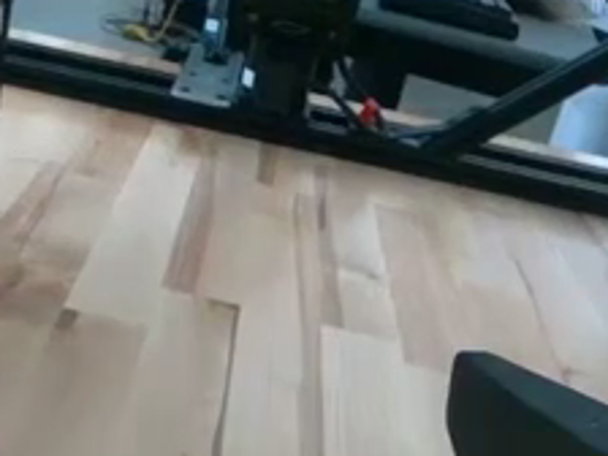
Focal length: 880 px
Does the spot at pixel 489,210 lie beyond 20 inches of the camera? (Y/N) Y
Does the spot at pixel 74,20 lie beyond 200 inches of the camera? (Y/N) N
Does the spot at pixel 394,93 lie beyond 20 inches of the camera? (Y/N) Y
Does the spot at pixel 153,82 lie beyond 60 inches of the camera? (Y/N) N
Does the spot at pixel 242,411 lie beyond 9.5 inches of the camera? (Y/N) Y
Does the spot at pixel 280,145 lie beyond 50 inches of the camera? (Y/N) N
